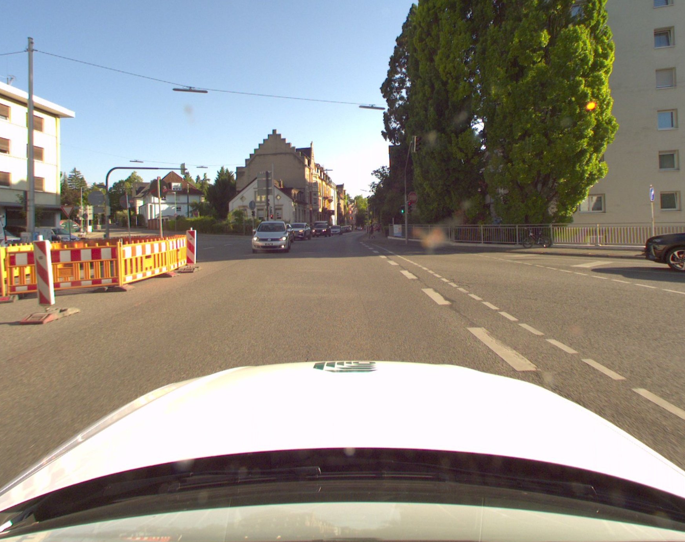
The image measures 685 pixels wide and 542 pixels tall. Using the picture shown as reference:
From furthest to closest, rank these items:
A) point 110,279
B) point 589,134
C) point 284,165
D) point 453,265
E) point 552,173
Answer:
point 284,165 → point 552,173 → point 589,134 → point 453,265 → point 110,279

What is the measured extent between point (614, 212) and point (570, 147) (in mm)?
11619

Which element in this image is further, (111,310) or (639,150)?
(639,150)

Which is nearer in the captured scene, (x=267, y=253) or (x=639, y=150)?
(x=267, y=253)

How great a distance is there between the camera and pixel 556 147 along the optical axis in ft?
60.2

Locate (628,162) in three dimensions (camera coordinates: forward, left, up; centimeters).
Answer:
(2548, -1962, 738)

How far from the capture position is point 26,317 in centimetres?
649

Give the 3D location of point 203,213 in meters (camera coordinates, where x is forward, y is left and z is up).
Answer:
(63.08, 23.65, 9.67)

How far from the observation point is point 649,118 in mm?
24793

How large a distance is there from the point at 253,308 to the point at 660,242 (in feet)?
39.2

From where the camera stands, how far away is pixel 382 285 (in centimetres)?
880

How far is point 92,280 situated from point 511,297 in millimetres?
8996

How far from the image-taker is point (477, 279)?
30.9ft

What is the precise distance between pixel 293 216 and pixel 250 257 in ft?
155

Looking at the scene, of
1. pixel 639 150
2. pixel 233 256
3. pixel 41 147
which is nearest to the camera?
pixel 233 256

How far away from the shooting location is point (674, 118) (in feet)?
81.5

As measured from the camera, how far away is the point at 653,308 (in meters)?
6.21

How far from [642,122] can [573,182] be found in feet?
39.2

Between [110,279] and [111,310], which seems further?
[110,279]

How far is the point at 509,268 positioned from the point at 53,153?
1652 inches

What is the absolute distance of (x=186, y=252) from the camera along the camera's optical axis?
11.9 m

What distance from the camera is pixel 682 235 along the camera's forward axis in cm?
1078

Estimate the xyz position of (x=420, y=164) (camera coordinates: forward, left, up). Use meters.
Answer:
(25.33, -5.33, 7.19)
